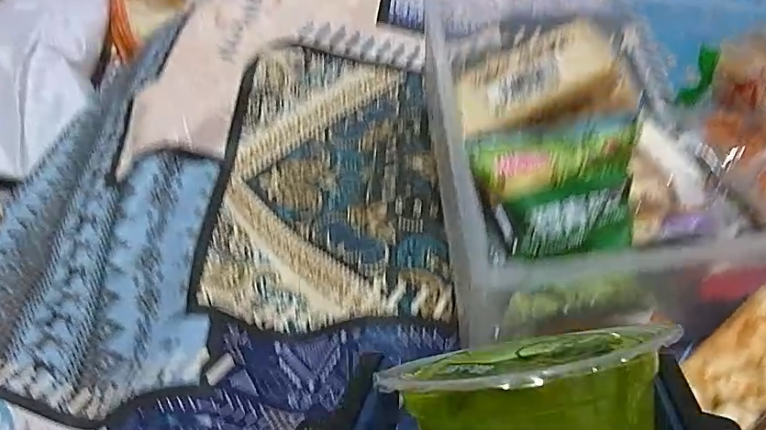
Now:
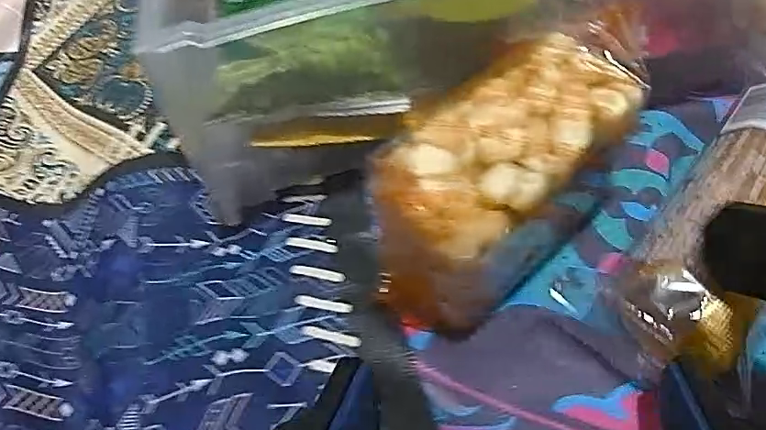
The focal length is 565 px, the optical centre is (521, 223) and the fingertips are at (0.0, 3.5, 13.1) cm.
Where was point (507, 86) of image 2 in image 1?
[734, 337]
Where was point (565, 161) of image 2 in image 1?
out of view
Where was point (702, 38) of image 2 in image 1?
out of view
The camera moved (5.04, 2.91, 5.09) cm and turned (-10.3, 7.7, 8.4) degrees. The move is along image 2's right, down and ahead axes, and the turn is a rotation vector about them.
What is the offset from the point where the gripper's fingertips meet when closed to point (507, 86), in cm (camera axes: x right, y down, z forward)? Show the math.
Match in image 1: (734, 337)
Lens distortion: too large to triangulate
Depth ~ 13.1 cm
Right of the camera = (x - centre x) * depth / focal length = (507 - 521) * 13.1 / 565 = -0.3 cm
Down from the camera = (y - centre y) * depth / focal length = (86 - 223) * 13.1 / 565 = -3.2 cm
From the fingertips = (right, down, depth) - fingertips = (-0.3, -3.2, 13.1) - (0.0, 3.5, 13.1) = (-0.3, -6.7, 0.0) cm
Is that point where the fingertips would close? no
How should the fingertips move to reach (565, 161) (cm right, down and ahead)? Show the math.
Match in image 1: out of view, so can't triangulate
Depth ~ 12.3 cm
Right of the camera = (x - centre x) * depth / focal length = (565 - 521) * 12.3 / 565 = 1.0 cm
Down from the camera = (y - centre y) * depth / focal length = (161 - 223) * 12.3 / 565 = -1.3 cm
From the fingertips = (right, down, depth) - fingertips = (1.0, -1.3, 12.3) - (0.0, 3.5, 13.1) = (1.0, -4.8, -0.8) cm
Is that point where the fingertips would close? no
